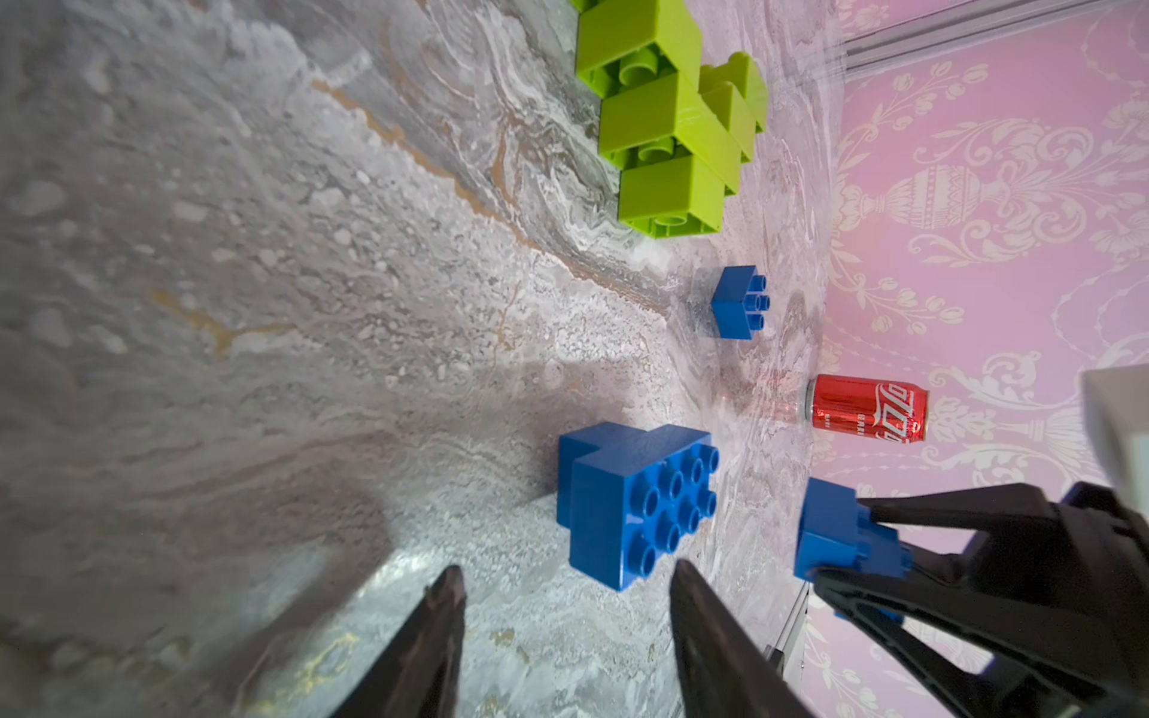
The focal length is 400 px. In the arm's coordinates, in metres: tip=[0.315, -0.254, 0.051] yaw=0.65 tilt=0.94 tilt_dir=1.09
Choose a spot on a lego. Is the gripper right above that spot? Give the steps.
Lego: pixel (739, 303)
Spot straight below the gripper: (470, 525)
Gap right in the image ~ 0.182 m
Gap up in the image ~ 0.060 m
Image right, in the arm's axes = (cos(yaw), sin(yaw)) = (cos(0.65), sin(0.65)) = (0.796, 0.605)
Image up, in the arm's axes = (-sin(yaw), cos(yaw)) = (-0.605, 0.796)
Move = gap right * image right + gap up * image up = 0.182 * (0.796, 0.605) + 0.060 * (-0.605, 0.796) = (0.109, 0.158) m
Target = tip + move = (0.315, -0.254) + (0.109, 0.158) = (0.424, -0.096) m
Distance to move = sqrt(0.109**2 + 0.158**2) = 0.192 m
Lined up (within 0.02 m)? 0.192 >= 0.02, so no
